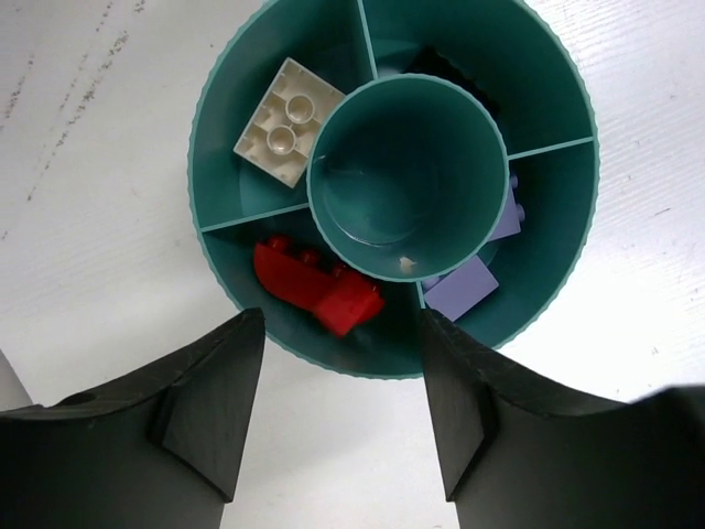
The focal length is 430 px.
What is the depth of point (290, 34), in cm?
17.1
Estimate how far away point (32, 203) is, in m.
0.241
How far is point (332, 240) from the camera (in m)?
0.136
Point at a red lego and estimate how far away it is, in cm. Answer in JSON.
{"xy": [342, 297], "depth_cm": 18.4}
